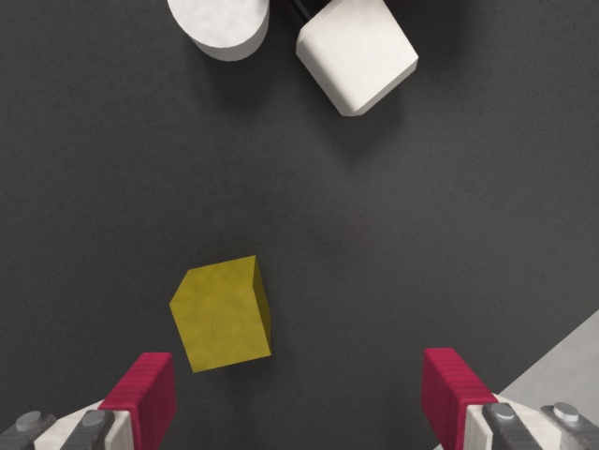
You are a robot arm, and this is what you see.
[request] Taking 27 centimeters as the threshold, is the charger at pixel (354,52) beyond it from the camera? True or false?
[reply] False.
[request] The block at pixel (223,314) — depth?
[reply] I'd estimate 12.7 centimeters.
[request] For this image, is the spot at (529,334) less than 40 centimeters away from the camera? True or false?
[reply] True.
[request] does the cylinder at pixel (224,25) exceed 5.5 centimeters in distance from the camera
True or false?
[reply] True.
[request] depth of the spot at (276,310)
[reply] I'd estimate 16.5 centimeters.
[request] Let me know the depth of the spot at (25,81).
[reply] The spot at (25,81) sits about 12.7 centimeters away.
